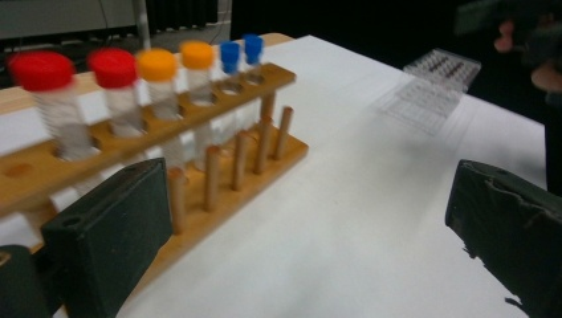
For a two-finger grasp, how wide is the orange cap seen at 198,54, in cm? No need to be exact.
2 centimeters.
How far back from the lens is the orange cap seen at 198,54, in cm? No need to be exact.
18 centimeters.
